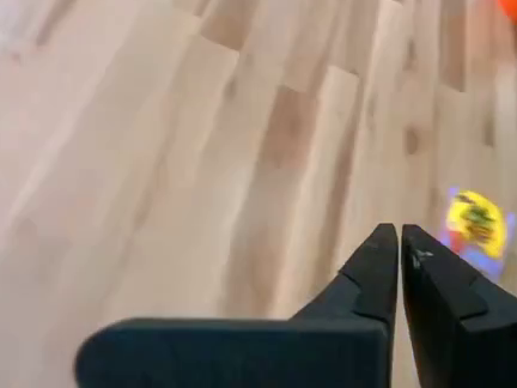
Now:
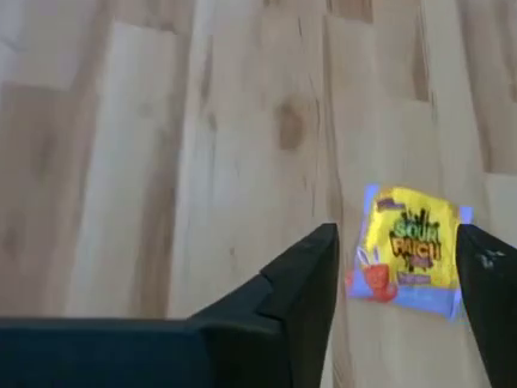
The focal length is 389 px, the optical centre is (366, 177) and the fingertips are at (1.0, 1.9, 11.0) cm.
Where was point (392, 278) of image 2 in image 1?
[464, 242]
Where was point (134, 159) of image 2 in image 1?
[333, 140]
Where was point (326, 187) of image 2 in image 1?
[428, 181]
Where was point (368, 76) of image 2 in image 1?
[458, 123]
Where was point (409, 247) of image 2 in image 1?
[475, 227]
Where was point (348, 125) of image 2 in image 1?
[444, 149]
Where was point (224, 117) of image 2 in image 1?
[378, 128]
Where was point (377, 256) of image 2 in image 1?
[456, 226]
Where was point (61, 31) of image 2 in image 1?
[305, 64]
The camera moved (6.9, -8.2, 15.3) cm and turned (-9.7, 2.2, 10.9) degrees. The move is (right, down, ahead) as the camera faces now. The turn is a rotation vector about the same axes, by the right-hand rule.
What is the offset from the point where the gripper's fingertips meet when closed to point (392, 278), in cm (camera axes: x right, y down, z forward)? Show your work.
In image 1: (464, 242)
Lens distortion: small
Without the rotation = (464, 242) rotated by (9.7, -2.2, -10.9) degrees = (452, 158)
Shift in y = 158 - 278 = -120 px
Pixels from centre = 158 - 177 = -19 px
Depth = (focal length · move down - pixels from centre · move ahead) / shift = (389 · (-8.2) - (-19) · 15.3) / (-120) = (-3189.8 - (-290.7)) / (-120) = -2899.1 / (-120) = 24.2 cm
Right of the camera = (x - centre x) · depth / focal length = (392 - 366) · 24.2 / 389 = 1.6 cm
Down from the camera = (y - centre y) · depth / focal length = (278 - 177) · 24.2 / 389 = 6.3 cm
From the fingertips = (right, down, depth) - fingertips = (1.6, 6.3, 24.2) - (1.0, 1.9, 11.0) = (0.6, 4.4, 13.2) cm
Would closing now pinch that exact spot? no
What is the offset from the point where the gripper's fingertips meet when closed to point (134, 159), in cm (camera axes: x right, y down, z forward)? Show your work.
In image 1: (333, 140)
Lens distortion: small
Without the rotation = (333, 140) rotated by (9.7, -2.2, -10.9) degrees = (304, 81)
Shift in x = 304 - 134 = 170 px
Pixels from centre = 304 - 366 = -62 px
Depth = (focal length · move right - pixels from centre · move ahead) / shift = (389 · 6.9 - (-62) · 15.3) / 170 = (2684.1 - (-948.6)) / 170 = 3632.7 / 170 = 21.4 cm
Right of the camera = (x - centre x) · depth / focal length = (134 - 366) · 21.4 / 389 = -12.8 cm
Down from the camera = (y - centre y) · depth / focal length = (159 - 177) · 21.4 / 389 = -1.0 cm
From the fingertips = (right, down, depth) - fingertips = (-12.8, -1.0, 21.4) - (1.0, 1.9, 11.0) = (-13.8, -2.9, 10.4) cm
Would closing now pinch that exact spot? no
